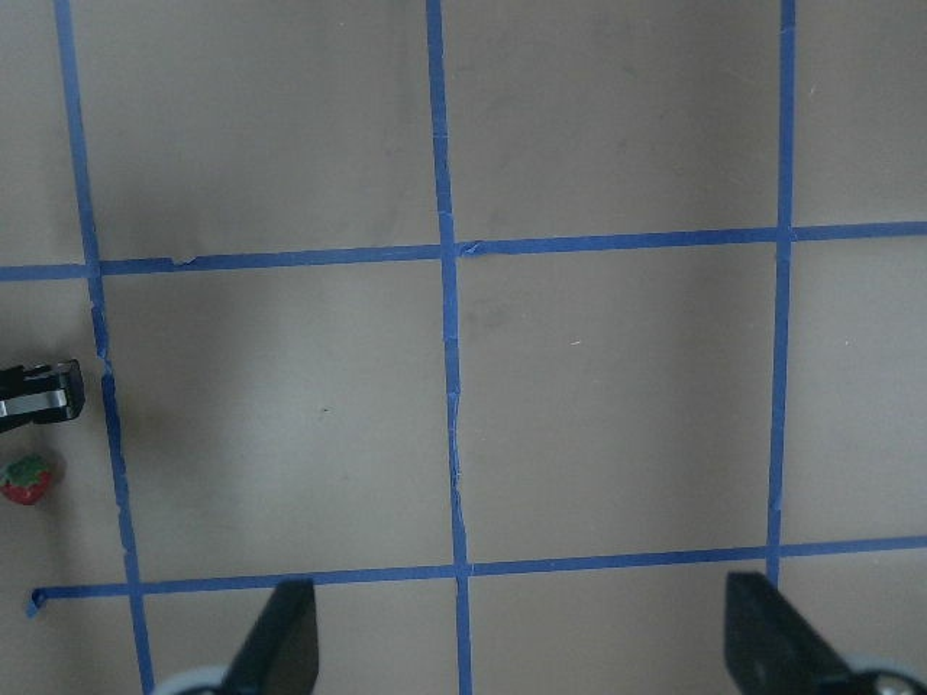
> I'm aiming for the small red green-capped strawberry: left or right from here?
left
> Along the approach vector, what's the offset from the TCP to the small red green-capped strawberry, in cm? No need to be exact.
30
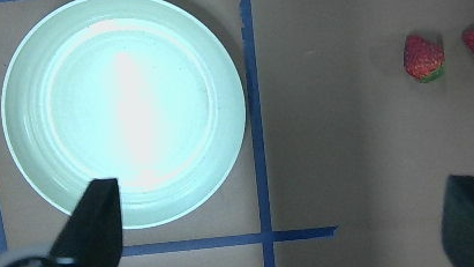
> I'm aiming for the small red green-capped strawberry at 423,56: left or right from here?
right
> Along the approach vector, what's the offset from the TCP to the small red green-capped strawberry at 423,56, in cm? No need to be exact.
28
